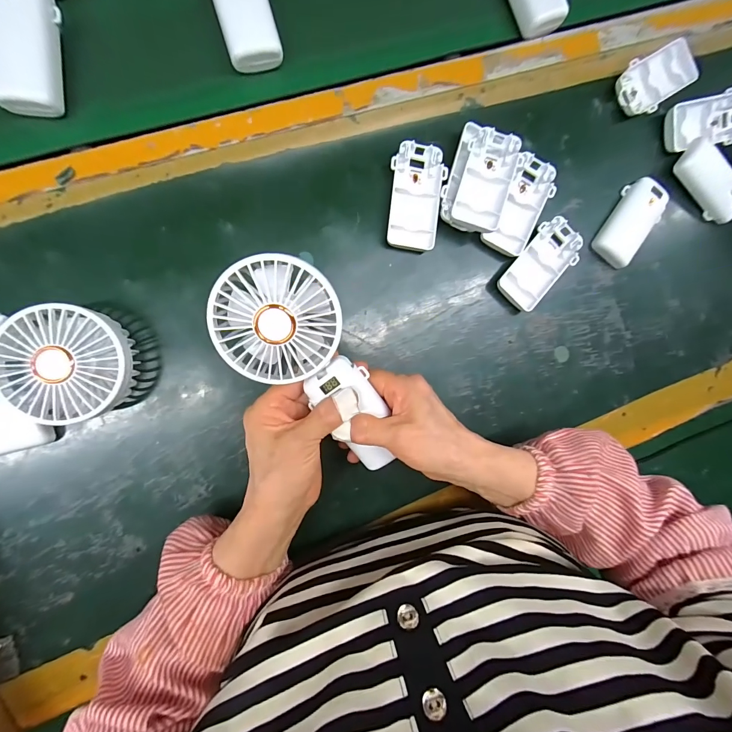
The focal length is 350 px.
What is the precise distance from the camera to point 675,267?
1.274ft

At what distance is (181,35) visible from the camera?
0.319 metres

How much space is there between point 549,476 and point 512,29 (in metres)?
0.438

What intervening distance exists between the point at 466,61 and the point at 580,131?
14.1 cm

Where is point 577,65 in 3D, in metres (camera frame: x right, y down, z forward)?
(0.220, -0.313, 0.362)

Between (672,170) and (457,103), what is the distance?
0.253m

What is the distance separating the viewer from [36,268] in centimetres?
28.4

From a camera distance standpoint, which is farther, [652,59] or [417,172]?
[652,59]

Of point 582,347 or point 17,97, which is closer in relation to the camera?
point 17,97

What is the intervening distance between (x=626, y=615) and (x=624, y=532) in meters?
0.070

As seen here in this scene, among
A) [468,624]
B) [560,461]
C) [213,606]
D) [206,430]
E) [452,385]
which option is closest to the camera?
[468,624]

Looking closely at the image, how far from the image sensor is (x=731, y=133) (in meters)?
0.391

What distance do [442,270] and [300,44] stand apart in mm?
276

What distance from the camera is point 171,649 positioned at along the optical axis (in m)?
0.227

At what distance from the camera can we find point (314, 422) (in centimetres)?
23.7

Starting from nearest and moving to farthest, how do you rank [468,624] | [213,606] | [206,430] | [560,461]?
[468,624] < [213,606] < [560,461] < [206,430]

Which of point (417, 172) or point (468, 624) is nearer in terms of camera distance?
point (468, 624)

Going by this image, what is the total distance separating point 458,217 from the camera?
1.051 ft

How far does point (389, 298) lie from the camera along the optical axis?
0.329 metres

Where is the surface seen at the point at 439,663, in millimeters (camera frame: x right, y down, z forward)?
(38, 156, 183)

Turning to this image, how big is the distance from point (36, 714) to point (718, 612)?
51.3 cm

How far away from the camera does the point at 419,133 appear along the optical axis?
1.095 feet

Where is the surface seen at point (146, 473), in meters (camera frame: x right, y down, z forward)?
(-0.190, 0.094, 0.301)
